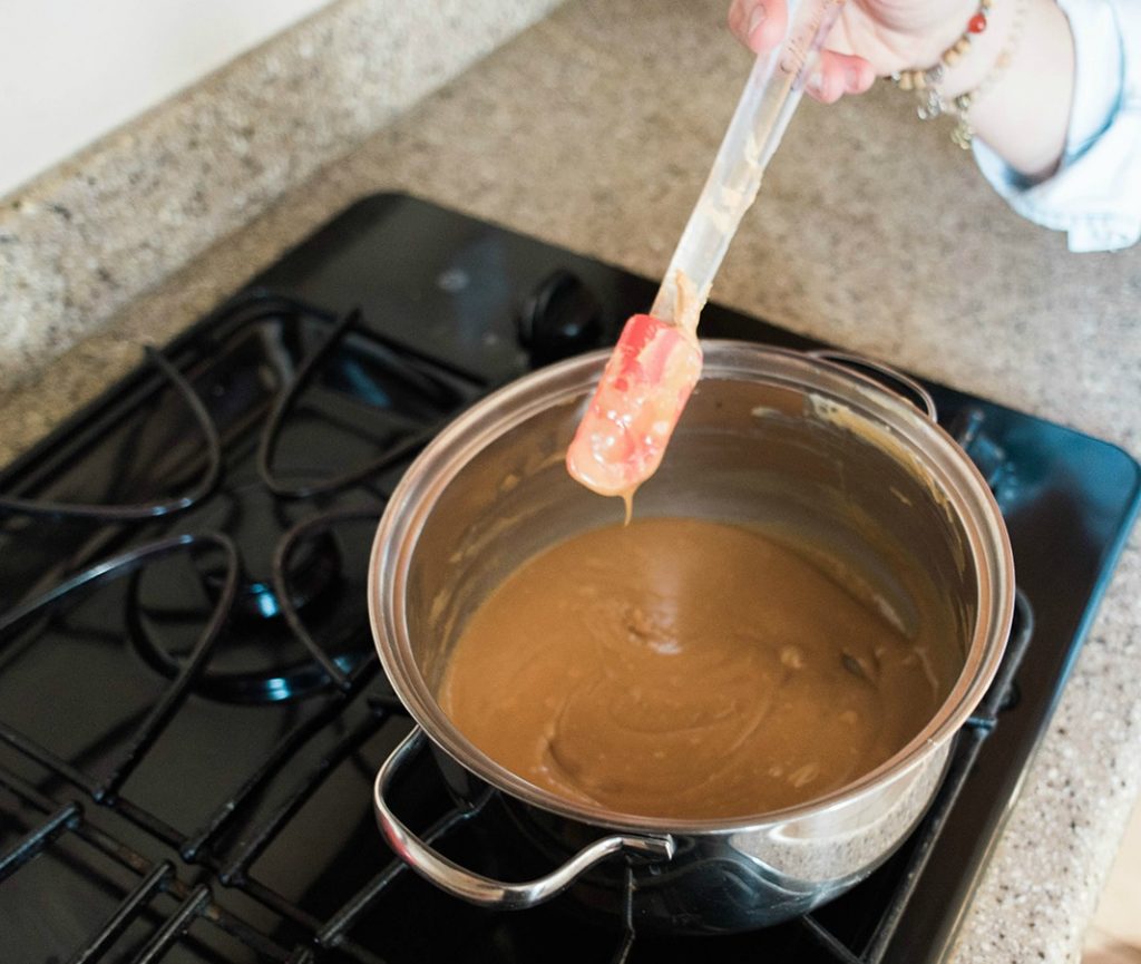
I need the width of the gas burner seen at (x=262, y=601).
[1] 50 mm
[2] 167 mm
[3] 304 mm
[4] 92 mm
4

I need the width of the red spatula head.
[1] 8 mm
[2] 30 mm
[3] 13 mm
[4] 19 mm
2

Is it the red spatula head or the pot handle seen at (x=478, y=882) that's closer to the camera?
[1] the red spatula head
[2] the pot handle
2

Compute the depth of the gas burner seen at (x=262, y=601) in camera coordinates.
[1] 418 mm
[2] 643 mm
2

